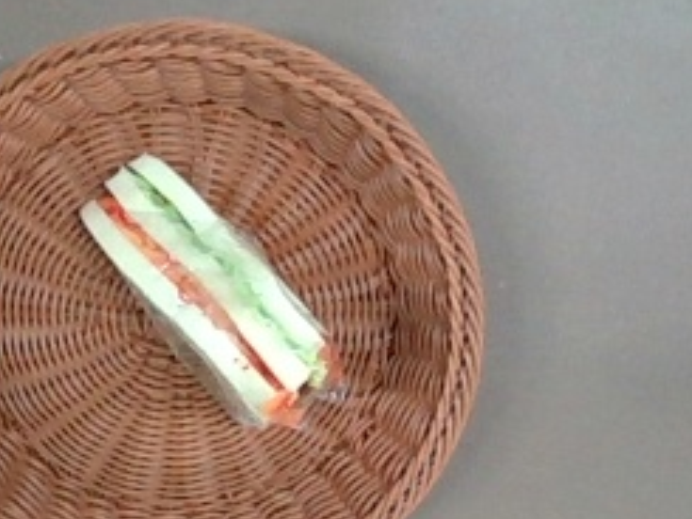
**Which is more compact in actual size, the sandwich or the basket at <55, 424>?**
sandwich

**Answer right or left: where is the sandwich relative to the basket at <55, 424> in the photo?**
right

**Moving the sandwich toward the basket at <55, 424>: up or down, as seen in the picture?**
down

